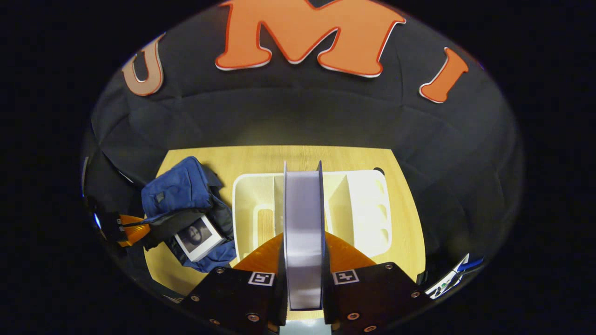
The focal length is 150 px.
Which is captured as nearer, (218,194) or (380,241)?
(380,241)

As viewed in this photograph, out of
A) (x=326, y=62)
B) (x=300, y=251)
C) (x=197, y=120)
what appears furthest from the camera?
(x=197, y=120)

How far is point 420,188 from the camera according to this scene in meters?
0.737

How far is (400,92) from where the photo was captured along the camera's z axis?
29.1 cm

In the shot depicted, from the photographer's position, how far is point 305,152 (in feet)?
1.918

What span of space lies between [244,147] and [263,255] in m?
0.541

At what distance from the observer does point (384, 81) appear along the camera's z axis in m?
0.264

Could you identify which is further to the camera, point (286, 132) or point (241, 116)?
point (286, 132)

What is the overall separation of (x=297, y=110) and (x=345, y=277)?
0.422m

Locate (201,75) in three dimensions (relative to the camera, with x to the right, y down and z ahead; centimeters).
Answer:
(-22.5, -25.4, 22.0)

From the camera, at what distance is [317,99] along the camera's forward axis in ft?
1.142

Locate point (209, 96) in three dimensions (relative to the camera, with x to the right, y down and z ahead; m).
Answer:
(-0.234, -0.224, 0.296)

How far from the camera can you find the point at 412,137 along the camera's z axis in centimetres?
46.7

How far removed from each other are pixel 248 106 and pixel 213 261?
509mm

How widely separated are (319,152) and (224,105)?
0.401m

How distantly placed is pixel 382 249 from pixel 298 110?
46.2cm

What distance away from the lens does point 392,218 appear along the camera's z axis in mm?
449

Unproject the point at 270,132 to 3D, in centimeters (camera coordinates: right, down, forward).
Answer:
(-9.4, -14.8, 48.5)

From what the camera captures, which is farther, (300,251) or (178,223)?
(178,223)

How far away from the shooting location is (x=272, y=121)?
431mm

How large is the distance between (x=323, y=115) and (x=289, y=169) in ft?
0.808

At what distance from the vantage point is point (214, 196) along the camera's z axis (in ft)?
1.393

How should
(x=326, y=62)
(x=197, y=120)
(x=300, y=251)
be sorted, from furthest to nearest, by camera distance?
(x=197, y=120) → (x=326, y=62) → (x=300, y=251)
